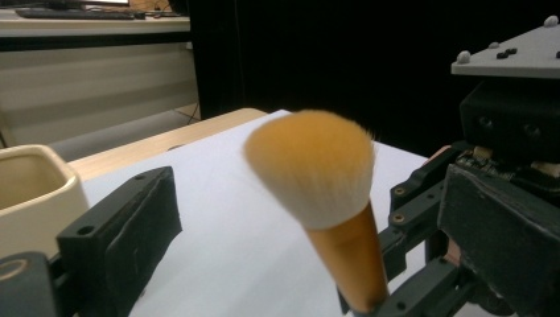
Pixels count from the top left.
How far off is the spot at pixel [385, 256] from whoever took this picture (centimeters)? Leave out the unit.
12.2
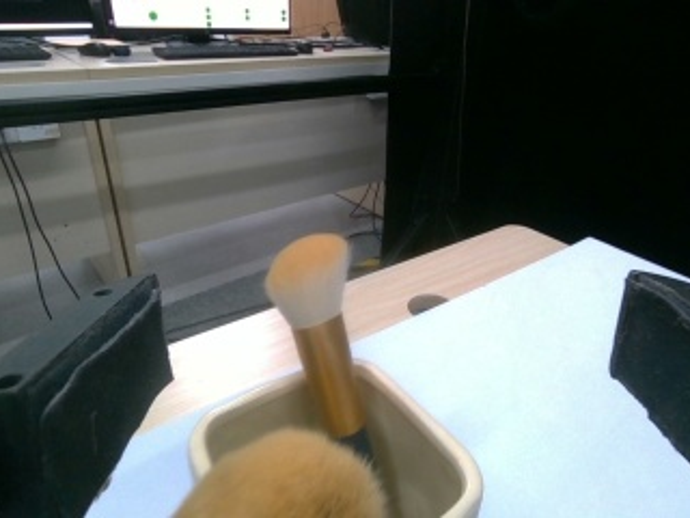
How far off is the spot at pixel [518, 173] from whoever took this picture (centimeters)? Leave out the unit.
126.4
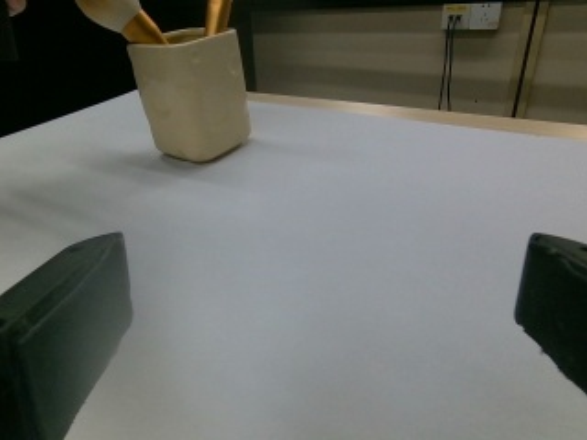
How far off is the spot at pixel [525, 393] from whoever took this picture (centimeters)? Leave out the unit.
16.1
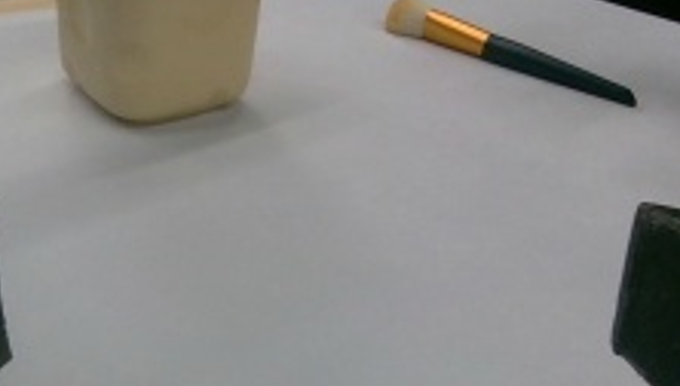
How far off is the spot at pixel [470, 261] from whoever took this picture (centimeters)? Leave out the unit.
26.5
